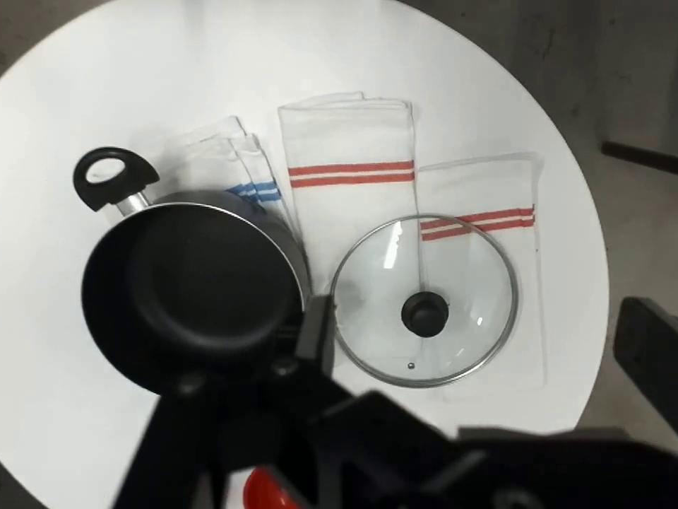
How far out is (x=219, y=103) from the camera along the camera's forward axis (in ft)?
2.004

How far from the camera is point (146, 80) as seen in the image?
0.607 m

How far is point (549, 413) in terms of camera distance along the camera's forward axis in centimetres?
73.0

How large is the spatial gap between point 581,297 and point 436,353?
0.680 feet

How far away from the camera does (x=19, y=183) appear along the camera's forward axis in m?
0.653

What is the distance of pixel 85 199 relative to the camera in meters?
0.556

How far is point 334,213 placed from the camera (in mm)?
643

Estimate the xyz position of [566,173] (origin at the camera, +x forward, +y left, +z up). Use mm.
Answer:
(616, -279, 99)

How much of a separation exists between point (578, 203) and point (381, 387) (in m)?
0.361

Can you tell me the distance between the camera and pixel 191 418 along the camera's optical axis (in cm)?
9.9

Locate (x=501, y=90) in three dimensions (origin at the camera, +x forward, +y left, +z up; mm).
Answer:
(589, -189, 190)

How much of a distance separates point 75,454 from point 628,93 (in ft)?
4.694

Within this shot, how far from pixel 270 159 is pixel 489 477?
0.582m

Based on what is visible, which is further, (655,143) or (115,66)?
(655,143)

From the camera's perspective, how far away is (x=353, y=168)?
623 mm

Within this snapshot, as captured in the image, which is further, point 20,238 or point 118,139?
point 20,238

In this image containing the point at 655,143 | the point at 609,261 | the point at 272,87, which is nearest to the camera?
the point at 272,87

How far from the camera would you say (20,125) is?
2.073 feet

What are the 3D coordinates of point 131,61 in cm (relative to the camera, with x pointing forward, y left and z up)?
(60.2, 23.2, 21.7)

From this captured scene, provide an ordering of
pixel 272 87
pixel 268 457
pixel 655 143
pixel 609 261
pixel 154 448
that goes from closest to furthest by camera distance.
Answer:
1. pixel 154 448
2. pixel 268 457
3. pixel 272 87
4. pixel 655 143
5. pixel 609 261

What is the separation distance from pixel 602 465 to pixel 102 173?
24.76 inches

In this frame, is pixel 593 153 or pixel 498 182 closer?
pixel 498 182

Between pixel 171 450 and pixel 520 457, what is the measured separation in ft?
0.198
